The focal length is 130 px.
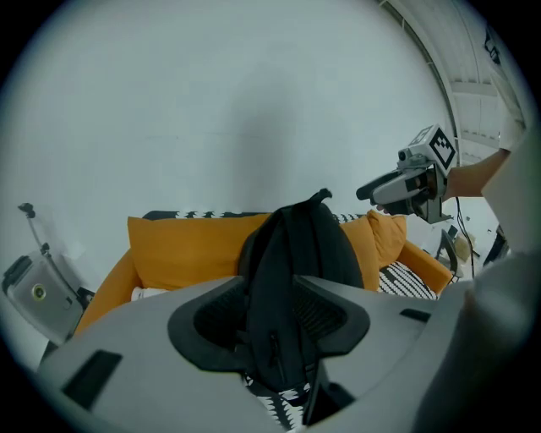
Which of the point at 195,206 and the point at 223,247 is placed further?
the point at 195,206

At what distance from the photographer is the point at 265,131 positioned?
44.8cm

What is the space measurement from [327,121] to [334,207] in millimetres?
458

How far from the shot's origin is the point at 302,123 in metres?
0.470

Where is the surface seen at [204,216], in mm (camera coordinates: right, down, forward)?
(-268, 4, 477)

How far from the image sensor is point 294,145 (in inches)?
19.76

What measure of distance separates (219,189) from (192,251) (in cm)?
26.1

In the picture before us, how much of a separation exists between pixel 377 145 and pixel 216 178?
0.961m

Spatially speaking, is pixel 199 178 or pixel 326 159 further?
pixel 326 159

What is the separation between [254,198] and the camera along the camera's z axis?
0.546 metres

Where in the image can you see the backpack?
[297, 271]

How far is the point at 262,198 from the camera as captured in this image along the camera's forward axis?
55.6 centimetres

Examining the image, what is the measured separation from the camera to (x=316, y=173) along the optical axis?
1.911 feet

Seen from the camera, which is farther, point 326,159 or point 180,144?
point 326,159

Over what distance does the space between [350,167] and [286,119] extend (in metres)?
0.440

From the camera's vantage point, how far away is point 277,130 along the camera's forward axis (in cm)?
45.8

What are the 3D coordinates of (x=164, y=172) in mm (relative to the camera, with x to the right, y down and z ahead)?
(-410, -166, 394)

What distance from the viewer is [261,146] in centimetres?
47.0
